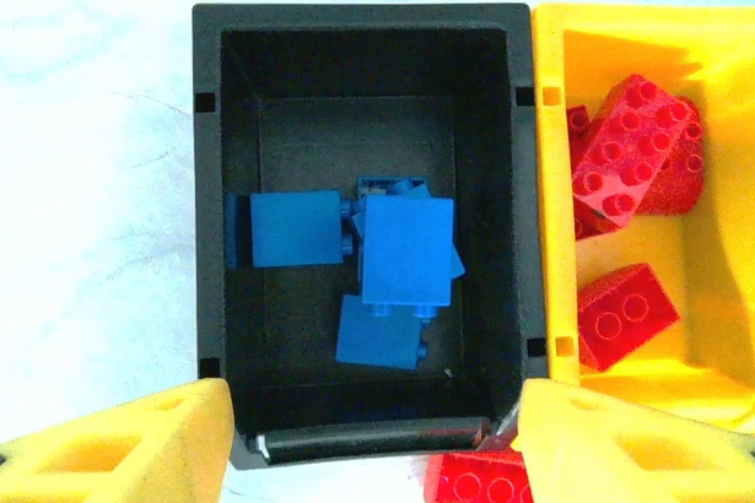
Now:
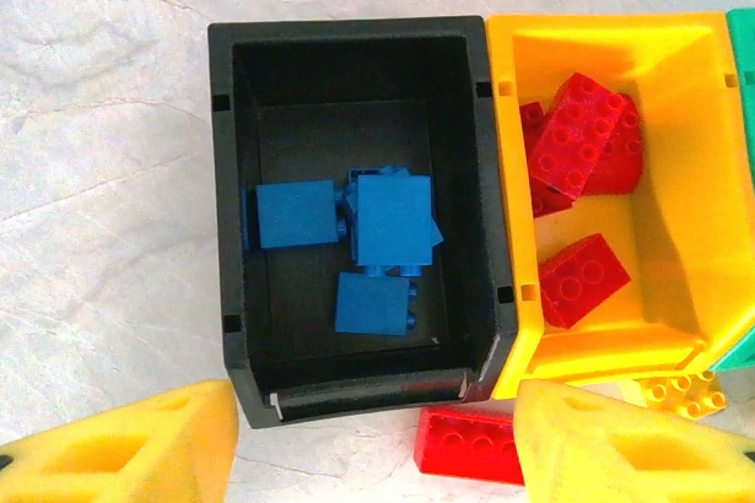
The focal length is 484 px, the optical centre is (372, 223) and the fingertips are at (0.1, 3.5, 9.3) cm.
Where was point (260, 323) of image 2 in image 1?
[250, 349]
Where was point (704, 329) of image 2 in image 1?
out of view
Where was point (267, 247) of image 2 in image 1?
[260, 265]
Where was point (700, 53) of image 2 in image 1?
out of view
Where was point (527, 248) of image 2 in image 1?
[565, 289]
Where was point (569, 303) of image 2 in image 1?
[605, 342]
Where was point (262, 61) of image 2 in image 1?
[258, 49]
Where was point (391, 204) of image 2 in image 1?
[404, 233]
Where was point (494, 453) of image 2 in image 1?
[513, 496]
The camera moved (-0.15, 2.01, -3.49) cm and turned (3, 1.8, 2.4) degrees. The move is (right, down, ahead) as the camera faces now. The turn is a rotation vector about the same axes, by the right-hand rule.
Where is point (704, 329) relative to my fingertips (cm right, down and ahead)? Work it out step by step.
Same point in image 1: out of view, so can't triangulate
Depth ≈ 24.4 cm
Right of the camera ≈ 17.0 cm
Down from the camera ≈ 5.4 cm
Offset = (right, down, depth) − fingertips = (17.0, 5.4, 24.4) − (0.1, 3.5, 9.3) = (16.9, 1.9, 15.1) cm
Between the fingers? no
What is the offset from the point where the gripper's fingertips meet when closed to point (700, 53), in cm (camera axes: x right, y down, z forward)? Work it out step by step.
Same point in image 1: out of view, so can't triangulate
Depth ≈ 23.3 cm
Right of the camera ≈ 16.0 cm
Down from the camera ≈ -8.3 cm
Offset = (right, down, depth) − fingertips = (16.0, -8.3, 23.3) − (0.1, 3.5, 9.3) = (15.9, -11.8, 14.0) cm
Between the fingers? no
